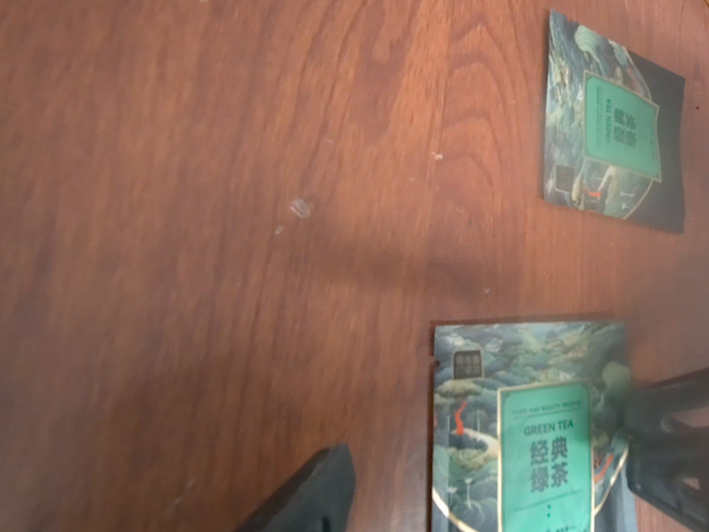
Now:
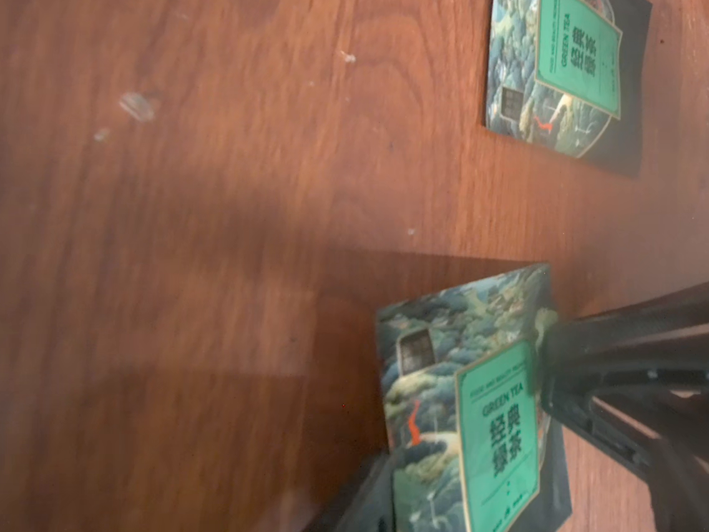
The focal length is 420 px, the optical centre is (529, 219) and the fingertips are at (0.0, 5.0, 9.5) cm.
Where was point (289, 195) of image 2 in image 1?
[397, 267]
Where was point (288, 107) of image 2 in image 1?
[396, 198]
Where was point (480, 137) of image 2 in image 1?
[540, 208]
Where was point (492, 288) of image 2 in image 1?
[550, 332]
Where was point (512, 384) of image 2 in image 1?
[560, 418]
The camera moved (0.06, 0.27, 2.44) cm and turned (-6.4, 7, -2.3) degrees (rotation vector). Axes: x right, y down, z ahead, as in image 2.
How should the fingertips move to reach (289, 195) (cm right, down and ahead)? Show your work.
In image 1: (397, 267)
Lens distortion: small
With the camera's turn undone = (397, 267) rotated by (6.4, -7, 2.3) degrees = (338, 214)
Parallax in x = 338 - 289 = 49 px
Pixels from centre = 338 - 529 = -191 px
Depth = (focal length * move right - pixels from centre * move ahead) / parallax = (420 * 0.06 - (-191) * 2.44) / 49 = (25.2 - (-466.04)) / 49 = 491.24 / 49 = 10.0 cm
Right of the camera = (x - centre x) * depth / focal length = (289 - 529) * 10.0 / 420 = -5.7 cm
Down from the camera = (y - centre y) * depth / focal length = (195 - 219) * 10.0 / 420 = -0.6 cm
From the fingertips = (right, down, depth) - fingertips = (-5.7, -0.6, 10.0) - (0.0, 5.0, 9.5) = (-5.7, -5.6, 0.5) cm
Between the fingers? no
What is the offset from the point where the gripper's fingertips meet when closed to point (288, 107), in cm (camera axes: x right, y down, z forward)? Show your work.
In image 1: (396, 198)
Lens distortion: small
With the camera's turn undone = (396, 198) rotated by (6.4, -7, 2.3) degrees = (337, 142)
Parallax in x = 337 - 288 = 49 px
Pixels from centre = 337 - 529 = -192 px
Depth = (focal length * move right - pixels from centre * move ahead) / parallax = (420 * 0.06 - (-192) * 2.44) / 49 = (25.2 - (-468.48)) / 49 = 493.68 / 49 = 10.1 cm
Right of the camera ≈ -5.8 cm
Down from the camera ≈ -2.5 cm
From the fingertips = (right, down, depth) - fingertips = (-5.8, -2.5, 10.1) - (0.0, 5.0, 9.5) = (-5.8, -7.5, 0.6) cm
Between the fingers? no
